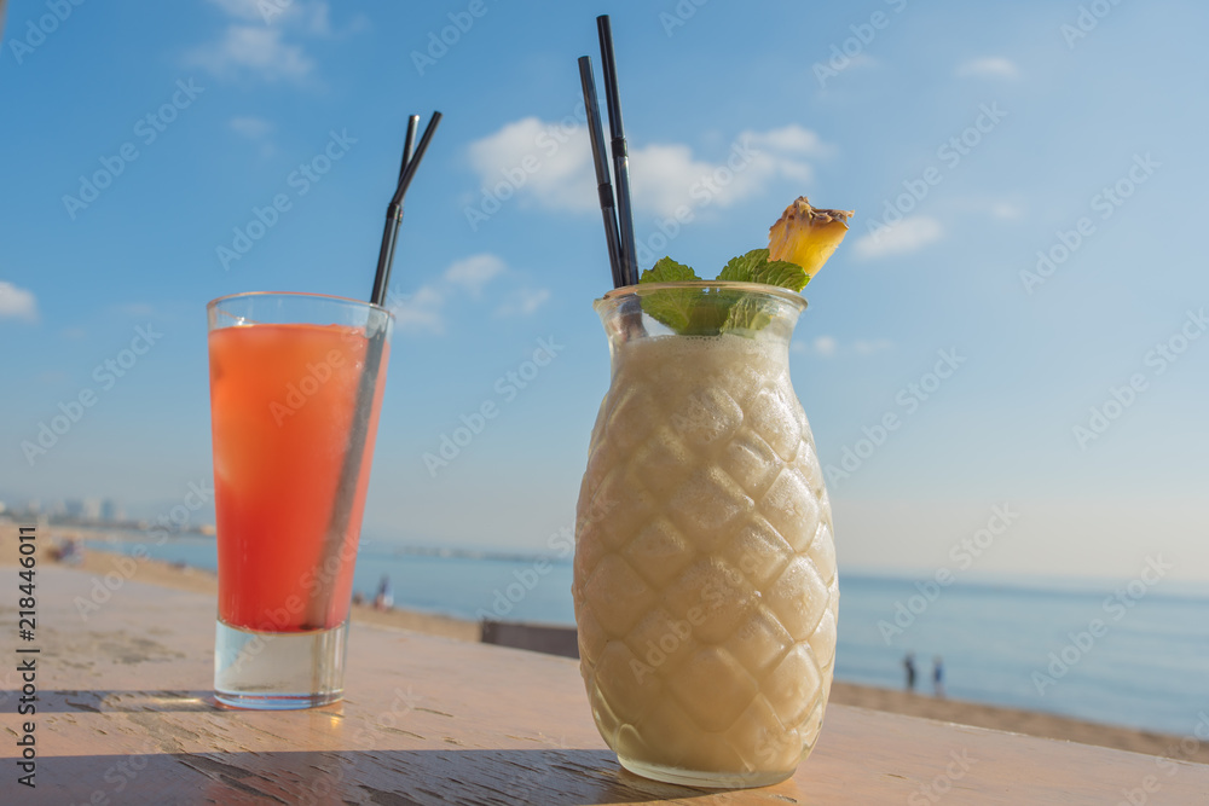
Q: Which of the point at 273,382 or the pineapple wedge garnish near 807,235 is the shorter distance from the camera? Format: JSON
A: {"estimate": "pineapple wedge garnish near 807,235"}
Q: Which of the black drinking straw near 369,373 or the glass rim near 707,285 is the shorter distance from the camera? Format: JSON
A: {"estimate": "glass rim"}
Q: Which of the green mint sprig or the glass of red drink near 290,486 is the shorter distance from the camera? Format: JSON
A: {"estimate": "green mint sprig"}
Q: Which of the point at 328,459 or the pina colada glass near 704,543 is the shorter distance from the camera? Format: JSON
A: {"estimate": "pina colada glass near 704,543"}
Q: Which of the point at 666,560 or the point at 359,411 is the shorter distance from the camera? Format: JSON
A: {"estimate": "point at 666,560"}
